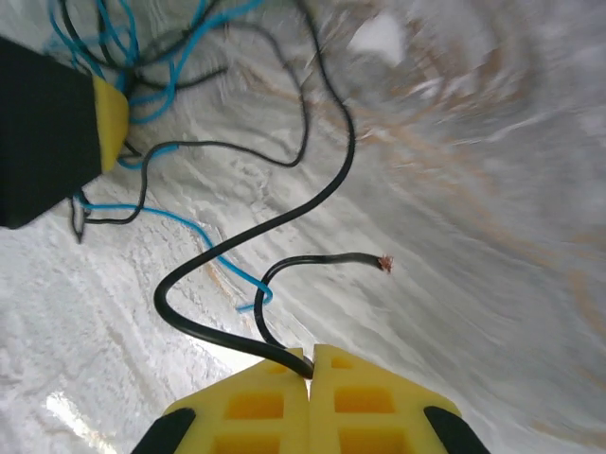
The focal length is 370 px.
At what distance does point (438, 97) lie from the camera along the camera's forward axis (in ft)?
0.43

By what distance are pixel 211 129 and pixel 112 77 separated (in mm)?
61

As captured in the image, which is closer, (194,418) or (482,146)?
(194,418)

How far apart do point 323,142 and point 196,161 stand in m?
0.06

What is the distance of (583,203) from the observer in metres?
0.12

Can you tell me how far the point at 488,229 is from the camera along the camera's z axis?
0.12m

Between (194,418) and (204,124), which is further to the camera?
(204,124)

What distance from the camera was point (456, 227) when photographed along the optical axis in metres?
0.13

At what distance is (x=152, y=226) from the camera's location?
0.16 meters

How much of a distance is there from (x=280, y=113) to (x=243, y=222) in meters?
0.05

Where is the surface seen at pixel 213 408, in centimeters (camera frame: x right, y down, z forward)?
(-1.6, 3.2, 6.4)

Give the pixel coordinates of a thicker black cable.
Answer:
(189,322)

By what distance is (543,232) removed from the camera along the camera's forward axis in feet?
0.39

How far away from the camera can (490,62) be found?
0.416 feet

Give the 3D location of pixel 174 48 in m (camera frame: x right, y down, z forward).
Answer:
(-0.058, -0.080, 0.165)

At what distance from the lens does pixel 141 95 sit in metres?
0.17

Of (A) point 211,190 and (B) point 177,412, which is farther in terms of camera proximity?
(A) point 211,190

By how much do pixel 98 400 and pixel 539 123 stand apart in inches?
8.22
